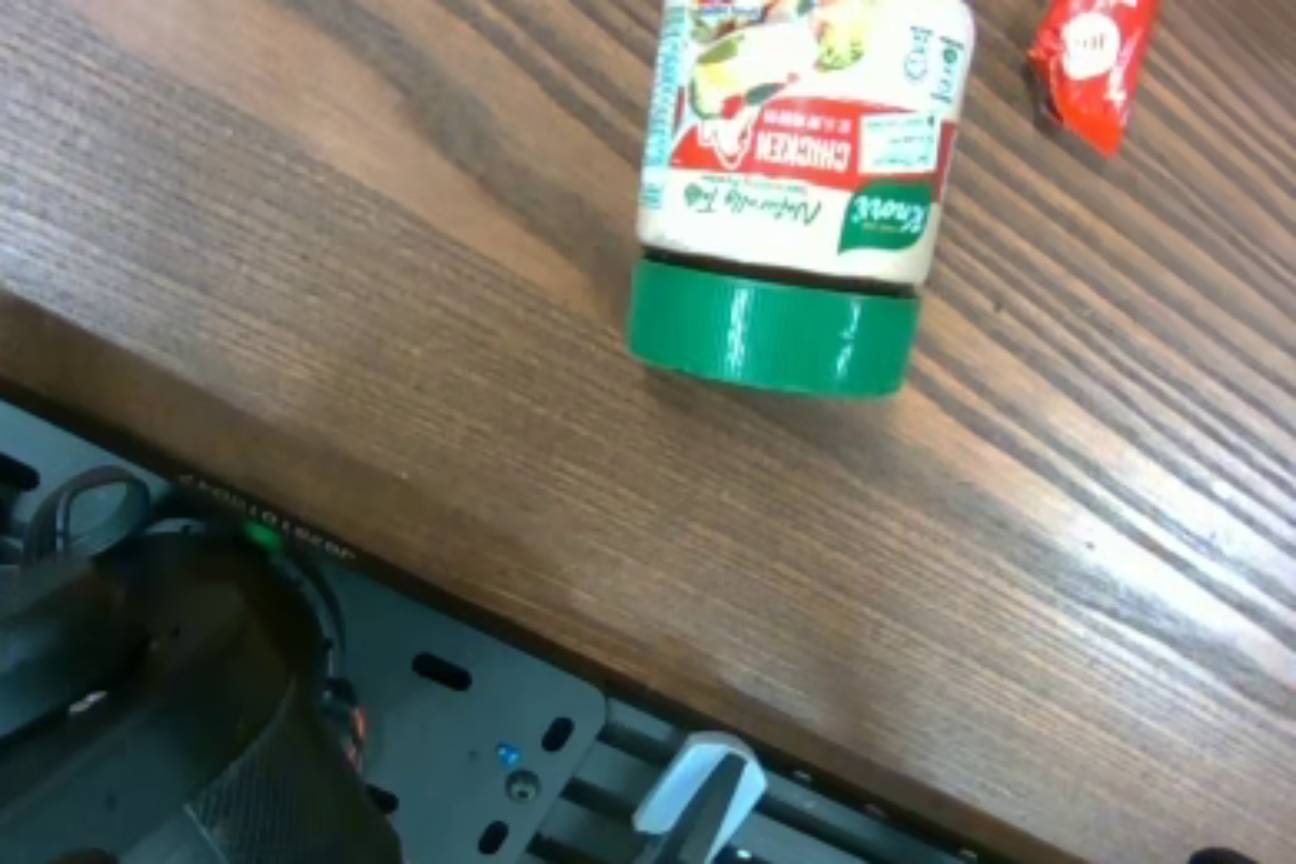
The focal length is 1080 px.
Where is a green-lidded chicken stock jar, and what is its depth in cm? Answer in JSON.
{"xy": [815, 48], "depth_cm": 20.7}
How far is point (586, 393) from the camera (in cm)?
28.6
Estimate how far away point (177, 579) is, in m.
0.229
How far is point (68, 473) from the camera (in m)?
0.244
